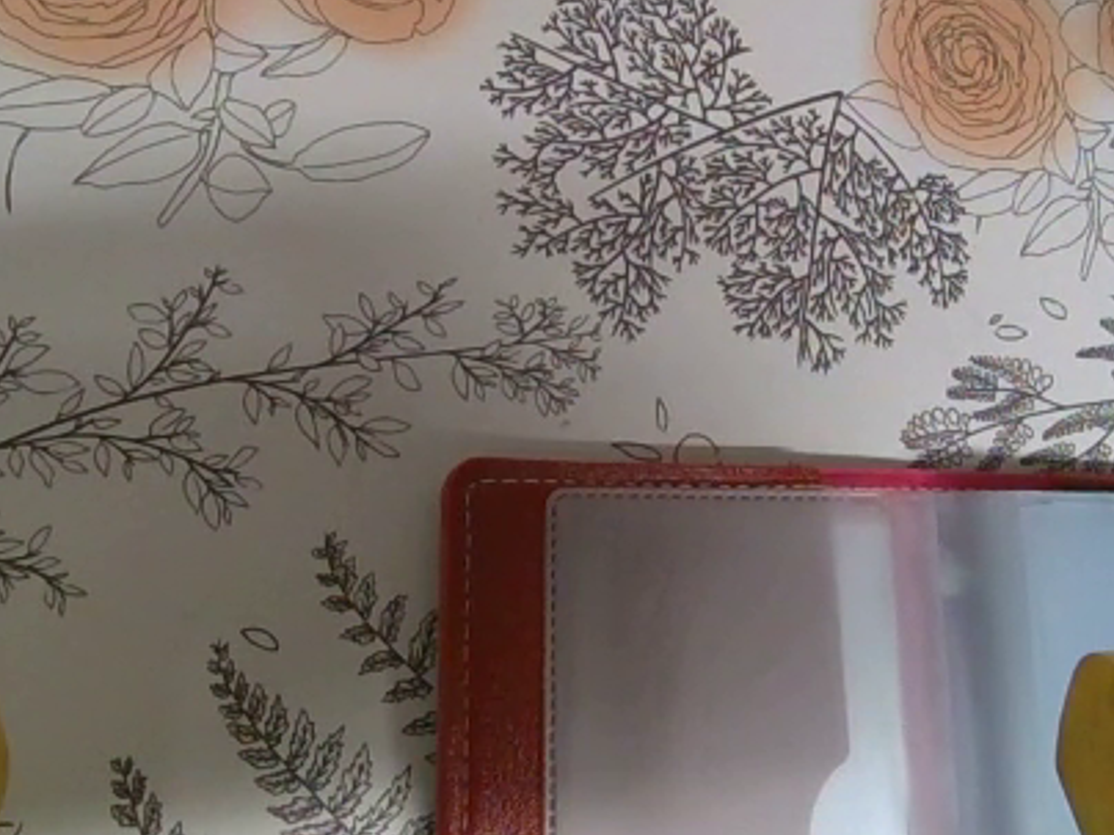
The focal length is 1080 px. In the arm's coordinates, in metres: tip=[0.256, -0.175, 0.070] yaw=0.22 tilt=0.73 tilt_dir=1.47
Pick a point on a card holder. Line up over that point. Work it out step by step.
Card holder: pixel (875, 715)
Going straight down, the gripper lands at: (422, 661)
Gap right in the image: about 0.069 m
Gap up in the image: about -0.009 m
Image right, in the arm's axes = (cos(yaw), sin(yaw)) = (cos(0.22), sin(0.22)) = (0.976, 0.218)
Image up, in the arm's axes = (-sin(yaw), cos(yaw)) = (-0.218, 0.976)
Move = gap right * image right + gap up * image up = 0.069 * (0.976, 0.218) + (-0.009) * (-0.218, 0.976) = (0.069, 0.006) m
New position = tip + move = (0.256, -0.175) + (0.069, 0.006) = (0.325, -0.169) m
Length of the move = sqrt(0.069^2 + 0.006^2) = 0.069 m
Lined up to begin with (within 0.02 m)? 0.069 >= 0.02, so no
